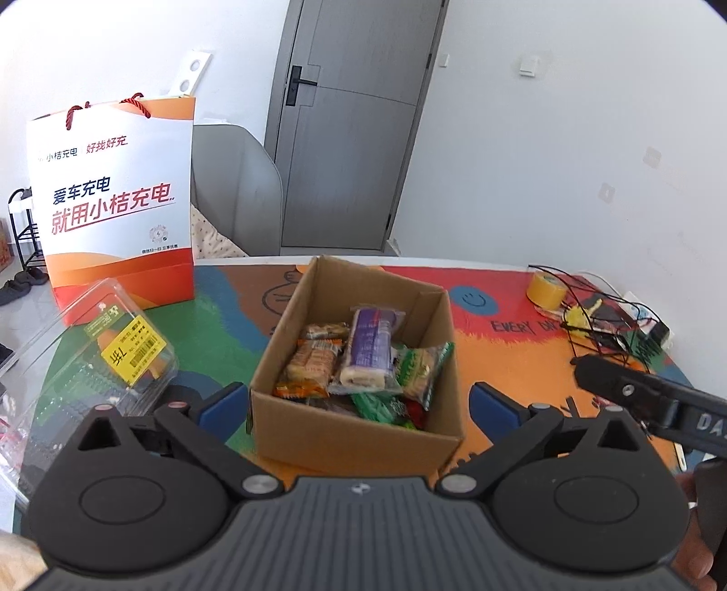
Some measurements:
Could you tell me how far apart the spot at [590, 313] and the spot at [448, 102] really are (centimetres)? Approximately 143.4 centimetres.
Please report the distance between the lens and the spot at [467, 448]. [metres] Approximately 0.318 metres.
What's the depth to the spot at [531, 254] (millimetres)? Approximately 1095 millimetres.
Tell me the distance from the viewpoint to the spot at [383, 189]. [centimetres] Approximately 202.3 centimetres.
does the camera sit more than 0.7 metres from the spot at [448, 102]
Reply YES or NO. YES.
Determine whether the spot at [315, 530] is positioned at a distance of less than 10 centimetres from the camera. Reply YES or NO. YES.
